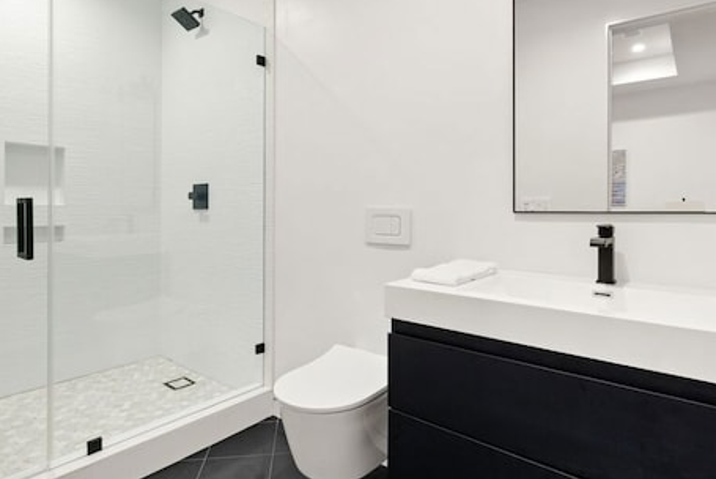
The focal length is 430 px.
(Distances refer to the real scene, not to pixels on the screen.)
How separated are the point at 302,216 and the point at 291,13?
1.03m

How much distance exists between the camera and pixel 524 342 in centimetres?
107

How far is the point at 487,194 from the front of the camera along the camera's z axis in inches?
61.2

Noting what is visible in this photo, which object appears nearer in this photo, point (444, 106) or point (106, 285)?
point (444, 106)

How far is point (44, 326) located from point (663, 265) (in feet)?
7.50

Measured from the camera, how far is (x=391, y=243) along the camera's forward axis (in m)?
1.80

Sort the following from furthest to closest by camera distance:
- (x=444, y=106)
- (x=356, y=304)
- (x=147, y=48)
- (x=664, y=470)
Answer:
(x=147, y=48)
(x=356, y=304)
(x=444, y=106)
(x=664, y=470)

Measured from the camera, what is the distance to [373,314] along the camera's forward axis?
1888 mm

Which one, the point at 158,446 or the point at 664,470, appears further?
the point at 158,446

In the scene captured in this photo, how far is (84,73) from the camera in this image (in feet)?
6.49

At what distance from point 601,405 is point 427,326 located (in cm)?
46

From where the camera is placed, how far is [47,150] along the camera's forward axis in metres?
1.81

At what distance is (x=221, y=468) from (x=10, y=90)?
71.8 inches

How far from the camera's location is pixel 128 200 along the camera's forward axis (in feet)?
7.20

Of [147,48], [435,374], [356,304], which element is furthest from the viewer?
[147,48]

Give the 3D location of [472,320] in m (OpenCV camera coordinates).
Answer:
(0.30, 0.21, 1.15)

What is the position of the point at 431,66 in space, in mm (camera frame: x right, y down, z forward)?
(288, -674, 1644)

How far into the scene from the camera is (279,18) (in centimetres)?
219

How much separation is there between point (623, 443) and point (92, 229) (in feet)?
7.05

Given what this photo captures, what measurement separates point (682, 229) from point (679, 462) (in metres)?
0.64

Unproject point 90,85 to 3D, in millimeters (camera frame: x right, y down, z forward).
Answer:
(-1257, -726, 2010)

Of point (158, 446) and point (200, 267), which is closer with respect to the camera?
point (158, 446)

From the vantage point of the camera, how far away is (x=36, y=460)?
1656 mm
